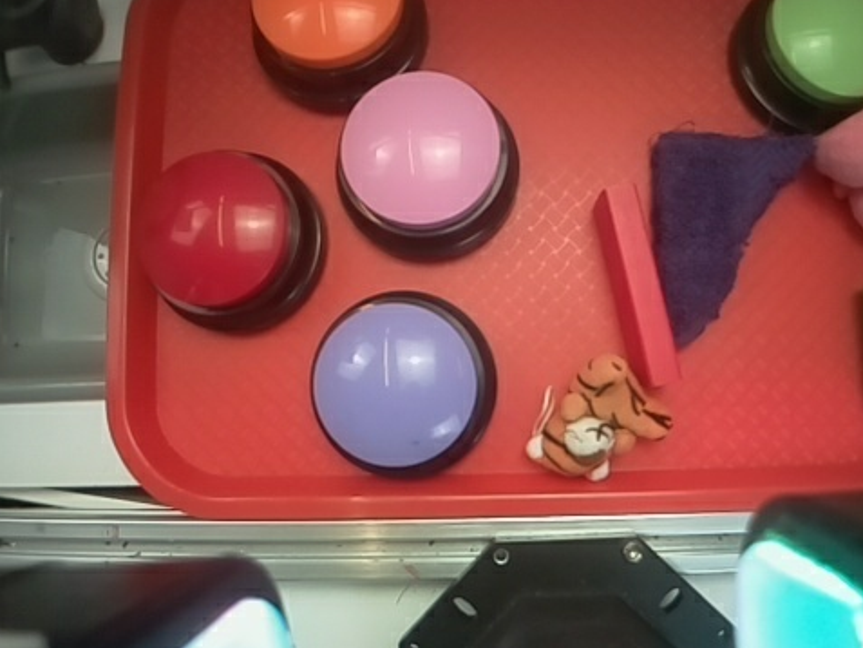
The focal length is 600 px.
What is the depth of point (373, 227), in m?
0.273
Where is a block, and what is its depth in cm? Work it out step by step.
Pixel: (635, 286)
Endpoints: (610, 186), (660, 386)
Size in the image = √((660 - 610)² + (386 - 186)²) = 206 px
Real size ≈ 9.1 cm
Depth = focal length · real size / size in the image = 600 · 9.1 / 206 = 26.5 cm
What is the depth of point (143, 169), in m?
0.279
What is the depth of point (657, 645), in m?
0.237
